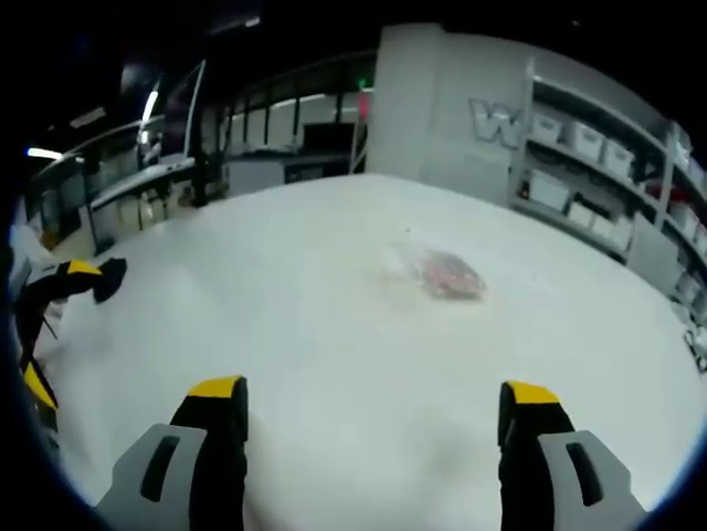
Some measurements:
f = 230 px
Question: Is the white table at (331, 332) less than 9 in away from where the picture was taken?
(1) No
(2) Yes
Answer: (2)

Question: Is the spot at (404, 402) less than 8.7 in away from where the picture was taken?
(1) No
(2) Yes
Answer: (2)

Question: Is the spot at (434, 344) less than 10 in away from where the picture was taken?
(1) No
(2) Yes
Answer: (2)

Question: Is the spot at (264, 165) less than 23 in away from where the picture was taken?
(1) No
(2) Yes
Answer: (1)

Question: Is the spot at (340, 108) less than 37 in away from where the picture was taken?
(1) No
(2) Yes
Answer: (1)

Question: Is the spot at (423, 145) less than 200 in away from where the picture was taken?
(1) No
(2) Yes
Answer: (2)

